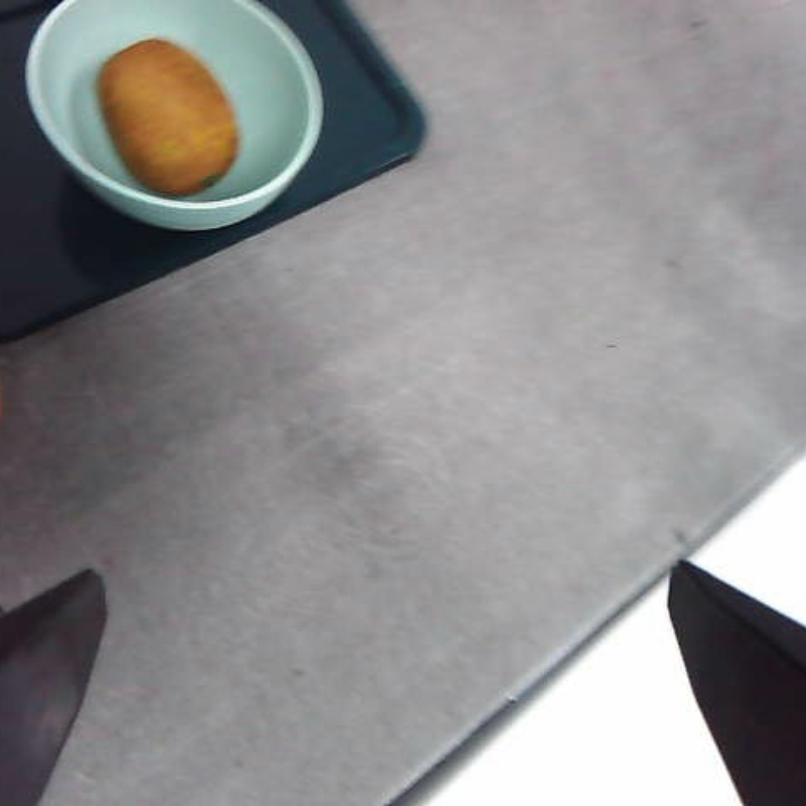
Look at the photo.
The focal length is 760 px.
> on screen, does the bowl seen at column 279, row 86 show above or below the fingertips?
above
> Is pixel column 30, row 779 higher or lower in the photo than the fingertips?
lower
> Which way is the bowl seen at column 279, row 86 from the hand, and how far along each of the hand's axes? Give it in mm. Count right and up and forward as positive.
-54, 85, 294
